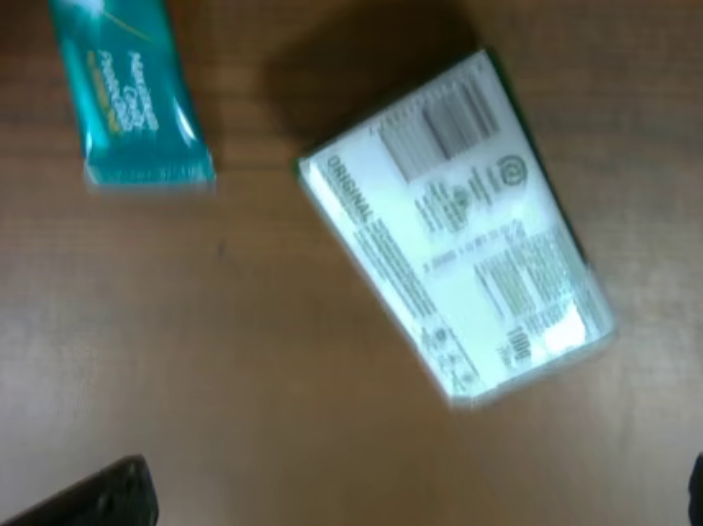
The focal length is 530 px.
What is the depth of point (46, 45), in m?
0.142
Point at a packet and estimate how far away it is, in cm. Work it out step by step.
Position in the image: (426, 182)
Opposite edges: (379, 295), (551, 191)
Apparent span = √((551 − 379)² + (295 − 191)²) = 201 px
Real span ≈ 5.2 cm
Distance from the camera = focal length × real span ÷ apparent span = 530 × 5.2 ÷ 201 = 13.7 cm
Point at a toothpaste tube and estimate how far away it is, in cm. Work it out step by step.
Position in the image: (136, 117)
Opposite edges: (74, 103), (183, 80)
Apparent span = √((183 − 74)² + (103 − 80)²) = 111 px
Real span ≈ 2.8 cm
Distance from the camera = focal length × real span ÷ apparent span = 530 × 2.8 ÷ 111 = 13.4 cm
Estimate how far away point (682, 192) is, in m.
0.158
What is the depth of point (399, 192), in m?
0.131
